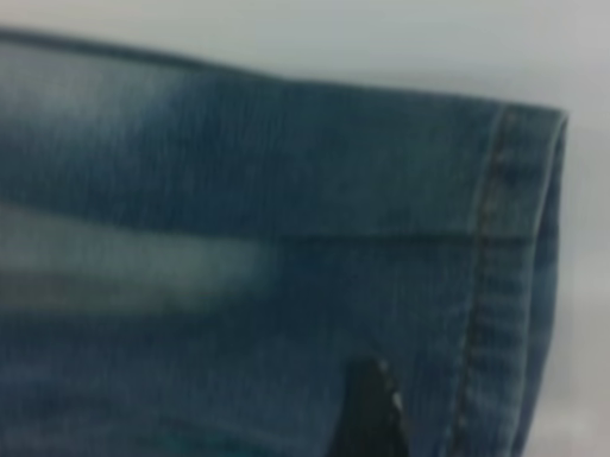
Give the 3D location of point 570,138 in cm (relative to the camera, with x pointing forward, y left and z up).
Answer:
(27.0, -9.8, 3.3)

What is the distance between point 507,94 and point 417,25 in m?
0.045

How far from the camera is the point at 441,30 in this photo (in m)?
0.287

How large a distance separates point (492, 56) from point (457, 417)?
0.447 feet

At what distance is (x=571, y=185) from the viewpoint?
0.266 meters

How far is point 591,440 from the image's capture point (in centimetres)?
24.6

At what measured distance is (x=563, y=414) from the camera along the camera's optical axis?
0.816 feet

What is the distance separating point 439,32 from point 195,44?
99mm

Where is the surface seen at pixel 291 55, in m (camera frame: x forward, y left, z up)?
(0.293, 0.005, 0.071)

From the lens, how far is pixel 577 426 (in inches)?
9.73

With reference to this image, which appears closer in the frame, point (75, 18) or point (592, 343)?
point (592, 343)

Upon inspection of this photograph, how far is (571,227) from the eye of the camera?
26.3cm

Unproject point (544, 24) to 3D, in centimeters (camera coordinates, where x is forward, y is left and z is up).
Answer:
(28.2, -9.2, 7.9)

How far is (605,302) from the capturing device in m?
0.252

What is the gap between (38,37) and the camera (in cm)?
30.9

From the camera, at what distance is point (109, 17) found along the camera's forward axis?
12.13 inches

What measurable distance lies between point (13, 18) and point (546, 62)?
22.4 cm

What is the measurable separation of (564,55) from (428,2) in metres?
0.056

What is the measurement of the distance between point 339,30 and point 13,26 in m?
0.142
